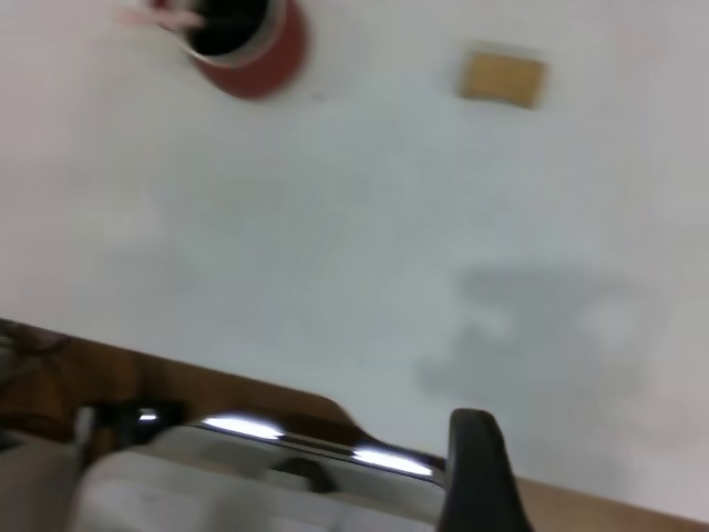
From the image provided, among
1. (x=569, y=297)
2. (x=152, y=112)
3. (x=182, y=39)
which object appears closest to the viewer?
(x=182, y=39)

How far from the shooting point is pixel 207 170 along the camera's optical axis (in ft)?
1.861

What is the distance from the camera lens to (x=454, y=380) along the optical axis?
536 millimetres

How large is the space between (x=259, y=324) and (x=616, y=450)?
0.296 m

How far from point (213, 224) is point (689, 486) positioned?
425 millimetres

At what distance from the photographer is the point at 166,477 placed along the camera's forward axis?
0.528 metres

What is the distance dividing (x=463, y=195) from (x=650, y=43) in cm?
18.1

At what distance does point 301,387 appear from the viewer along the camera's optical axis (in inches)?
21.73

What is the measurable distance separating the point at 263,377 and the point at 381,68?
271mm

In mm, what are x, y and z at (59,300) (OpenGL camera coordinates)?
(-247, -25, -581)

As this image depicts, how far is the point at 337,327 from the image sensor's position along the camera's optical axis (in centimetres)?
54.9

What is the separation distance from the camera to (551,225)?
20.83 inches

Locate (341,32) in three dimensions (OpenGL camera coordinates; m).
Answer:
(-0.005, 0.196, -0.554)

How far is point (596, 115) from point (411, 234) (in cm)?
16.8

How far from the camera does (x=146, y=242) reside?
57.2 centimetres

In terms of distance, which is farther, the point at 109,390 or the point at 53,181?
the point at 109,390

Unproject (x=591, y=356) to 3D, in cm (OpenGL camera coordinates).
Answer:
(18.7, -6.5, -52.3)

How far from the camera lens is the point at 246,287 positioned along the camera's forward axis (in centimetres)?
56.0

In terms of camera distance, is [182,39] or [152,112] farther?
[152,112]

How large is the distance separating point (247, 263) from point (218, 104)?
0.135 metres

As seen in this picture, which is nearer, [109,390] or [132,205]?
[132,205]

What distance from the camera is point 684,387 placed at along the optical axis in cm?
51.4

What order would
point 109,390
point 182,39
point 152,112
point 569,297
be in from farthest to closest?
1. point 109,390
2. point 152,112
3. point 569,297
4. point 182,39
